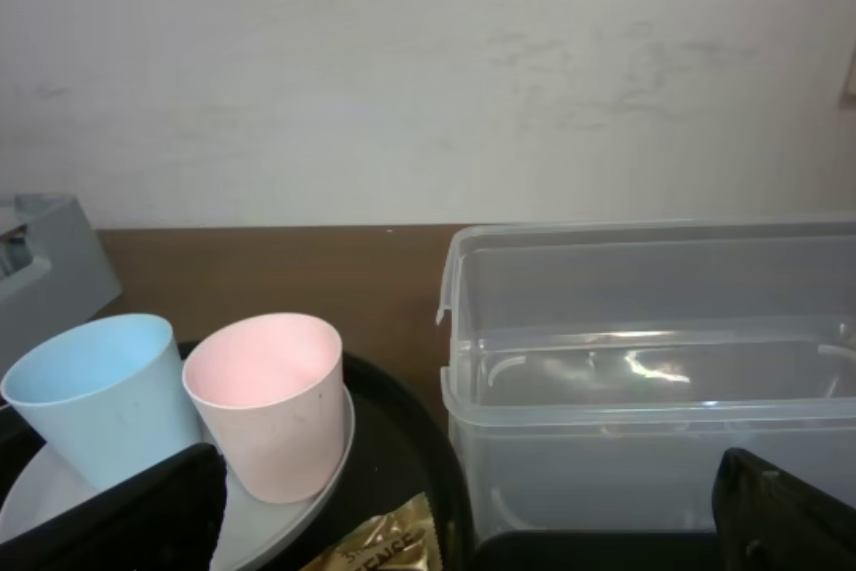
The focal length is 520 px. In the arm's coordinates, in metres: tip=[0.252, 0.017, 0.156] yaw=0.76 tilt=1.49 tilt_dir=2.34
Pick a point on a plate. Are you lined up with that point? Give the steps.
Plate: pixel (260, 528)
Going straight down, the gripper lands: below the image
Gap right in the image ≈ -0.119 m
Gap up in the image ≈ 0.106 m
Image right, in the arm's axes = (cos(yaw), sin(yaw)) = (cos(0.76), sin(0.76)) = (0.725, 0.689)
Image up, in the arm's axes = (-sin(yaw), cos(yaw)) = (-0.689, 0.725)
Move = gap right × image right + gap up × image up = -0.119 × (0.725, 0.689) + 0.106 × (-0.689, 0.725) = (-0.159, -0.005) m
Target = tip + move = (0.252, 0.017) + (-0.159, -0.005) = (0.093, 0.012) m
Length of the move = √((-0.159)² + (-0.005)²) = 0.159 m
Lined up (within 0.02 m)? 0.159 ≥ 0.02, so no
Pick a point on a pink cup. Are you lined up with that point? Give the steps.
Pink cup: pixel (260, 373)
Going straight down, the gripper lands: below the image
Gap right in the image ≈ -0.121 m
Gap up in the image ≈ 0.158 m
Image right, in the arm's axes = (cos(yaw), sin(yaw)) = (cos(0.76), sin(0.76)) = (0.725, 0.689)
Image up, in the arm's axes = (-sin(yaw), cos(yaw)) = (-0.689, 0.725)
Move = gap right × image right + gap up × image up = -0.121 × (0.725, 0.689) + 0.158 × (-0.689, 0.725) = (-0.197, 0.031) m
Target = tip + move = (0.252, 0.017) + (-0.197, 0.031) = (0.055, 0.048) m
Length of the move = √((-0.197)² + 0.031²) = 0.199 m
Lined up (within 0.02 m)? 0.199 ≥ 0.02, so no
